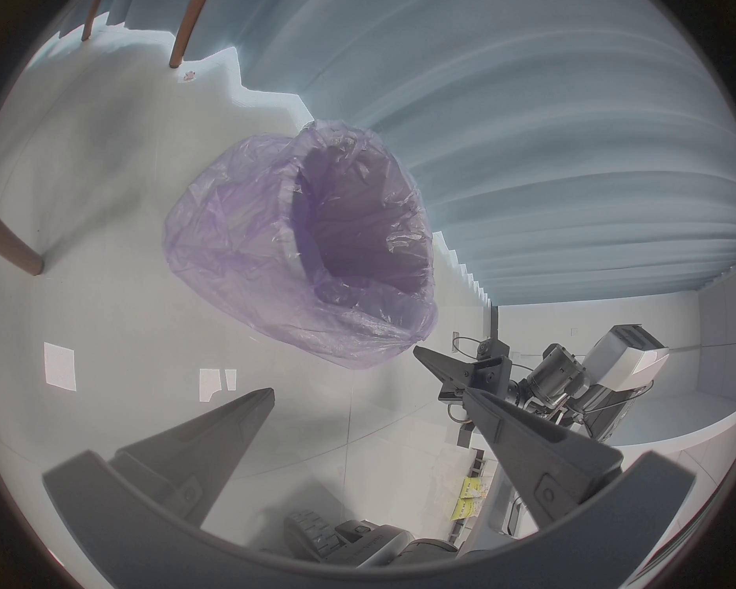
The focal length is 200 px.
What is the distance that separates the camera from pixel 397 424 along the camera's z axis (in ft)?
2.03

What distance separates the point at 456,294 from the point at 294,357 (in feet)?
3.25

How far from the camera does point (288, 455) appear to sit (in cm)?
33.0

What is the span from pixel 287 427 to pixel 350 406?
176 millimetres

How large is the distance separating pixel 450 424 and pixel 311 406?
1.04 m

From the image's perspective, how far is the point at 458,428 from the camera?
1163 millimetres

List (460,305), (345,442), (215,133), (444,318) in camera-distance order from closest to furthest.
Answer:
1. (215,133)
2. (345,442)
3. (444,318)
4. (460,305)

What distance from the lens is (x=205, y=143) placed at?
0.24 m

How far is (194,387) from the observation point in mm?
230

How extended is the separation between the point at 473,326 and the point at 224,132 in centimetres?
167.1

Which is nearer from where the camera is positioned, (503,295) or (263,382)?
(263,382)

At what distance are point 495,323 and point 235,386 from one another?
2.42 metres

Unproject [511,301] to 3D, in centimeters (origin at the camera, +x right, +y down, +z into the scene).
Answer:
(146.9, 7.3, 181.4)

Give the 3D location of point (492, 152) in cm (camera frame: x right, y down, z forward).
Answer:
(34.4, -39.0, 43.3)

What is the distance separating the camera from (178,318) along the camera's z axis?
0.23 metres

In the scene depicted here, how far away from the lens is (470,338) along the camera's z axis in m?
1.34

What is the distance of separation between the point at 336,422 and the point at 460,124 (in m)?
0.73

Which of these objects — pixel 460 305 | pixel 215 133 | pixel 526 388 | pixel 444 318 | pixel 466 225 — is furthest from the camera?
pixel 460 305

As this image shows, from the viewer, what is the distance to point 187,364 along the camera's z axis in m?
0.23

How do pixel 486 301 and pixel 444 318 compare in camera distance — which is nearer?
pixel 444 318

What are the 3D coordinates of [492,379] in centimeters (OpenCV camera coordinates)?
(13.2, 9.0, 18.5)

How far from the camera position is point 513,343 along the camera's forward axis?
1885 millimetres
